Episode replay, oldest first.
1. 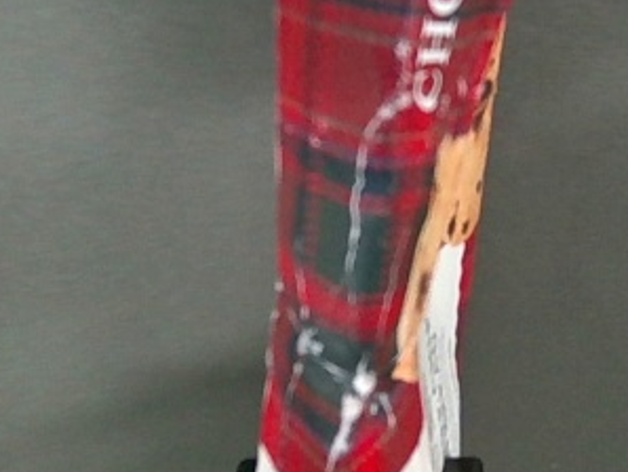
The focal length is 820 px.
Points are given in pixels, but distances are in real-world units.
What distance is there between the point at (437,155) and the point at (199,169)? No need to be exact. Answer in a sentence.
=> From the point at (437,155) to the point at (199,169) it is 10 cm.
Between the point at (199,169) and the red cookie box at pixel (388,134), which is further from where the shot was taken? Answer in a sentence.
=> Of the pair the red cookie box at pixel (388,134) and the point at (199,169), the one farther out is the point at (199,169).
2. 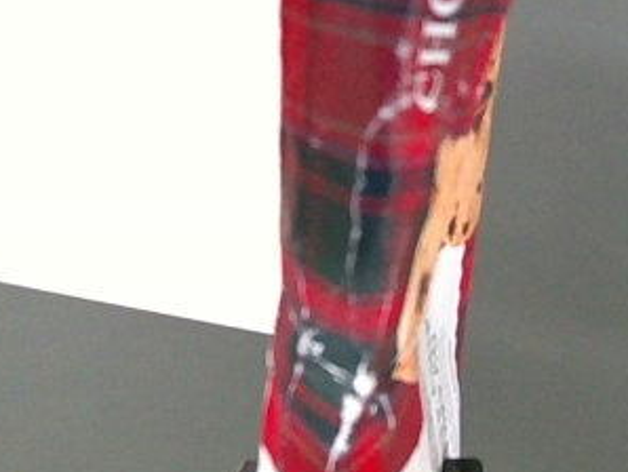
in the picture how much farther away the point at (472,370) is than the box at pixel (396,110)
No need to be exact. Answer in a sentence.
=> The additional distance from the camera to the point at (472,370), beyond the box at pixel (396,110), is 45 cm.
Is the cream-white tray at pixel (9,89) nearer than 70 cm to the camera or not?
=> Yes.
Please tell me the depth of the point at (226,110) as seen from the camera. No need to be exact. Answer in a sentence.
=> Seen from the camera, the point at (226,110) lies at a depth of 50 cm.
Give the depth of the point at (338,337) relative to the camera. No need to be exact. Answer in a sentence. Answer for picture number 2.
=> The distance from the camera to the point at (338,337) comes out to 9 cm.
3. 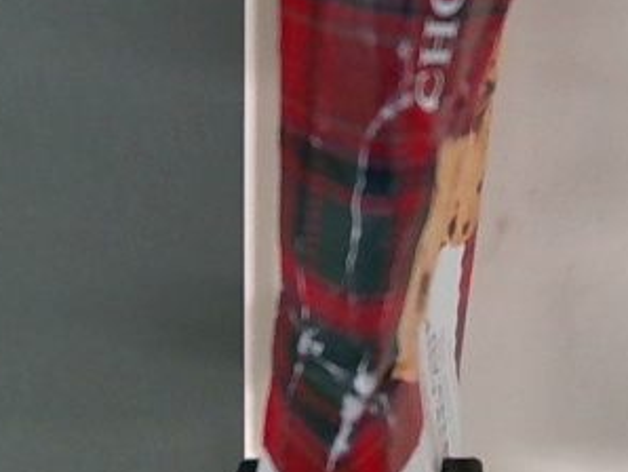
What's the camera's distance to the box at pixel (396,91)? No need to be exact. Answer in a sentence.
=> In this image, the depth of the box at pixel (396,91) is roughly 8 cm.
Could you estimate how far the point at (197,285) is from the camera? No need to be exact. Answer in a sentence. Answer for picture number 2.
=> The distance from the camera to the point at (197,285) comes out to 54 cm.
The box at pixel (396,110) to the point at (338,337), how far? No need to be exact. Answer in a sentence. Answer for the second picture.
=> The distance of the box at pixel (396,110) from the point at (338,337) is about 3 cm.
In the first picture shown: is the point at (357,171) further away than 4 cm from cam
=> Yes.
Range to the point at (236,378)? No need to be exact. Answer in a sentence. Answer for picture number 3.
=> The range from the camera to the point at (236,378) is 28 cm.
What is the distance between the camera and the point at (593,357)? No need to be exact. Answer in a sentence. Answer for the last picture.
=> The range from the camera to the point at (593,357) is 24 cm.
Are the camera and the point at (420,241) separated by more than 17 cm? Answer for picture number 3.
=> No.
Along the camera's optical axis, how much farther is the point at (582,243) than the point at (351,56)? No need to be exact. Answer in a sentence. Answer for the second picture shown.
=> The additional distance from the camera to the point at (582,243), beyond the point at (351,56), is 41 cm.
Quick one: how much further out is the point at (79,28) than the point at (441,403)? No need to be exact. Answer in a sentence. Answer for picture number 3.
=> Relative to the camera, the point at (79,28) is deeper than the point at (441,403) by 9 cm.
